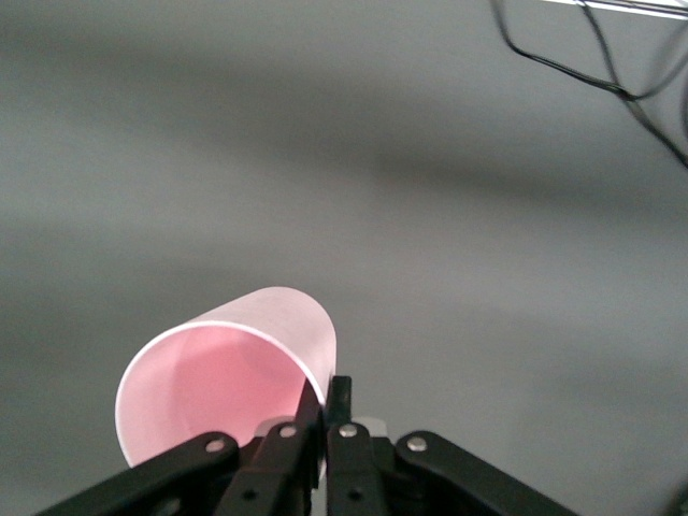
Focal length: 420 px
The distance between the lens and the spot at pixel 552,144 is 42.6 cm.
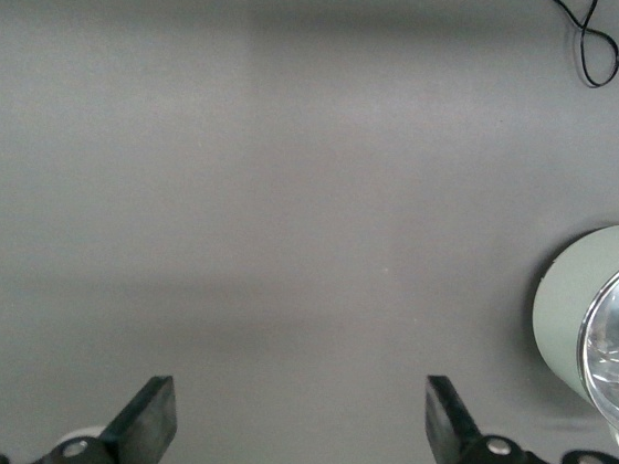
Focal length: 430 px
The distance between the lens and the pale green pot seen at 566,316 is 50.1 cm.
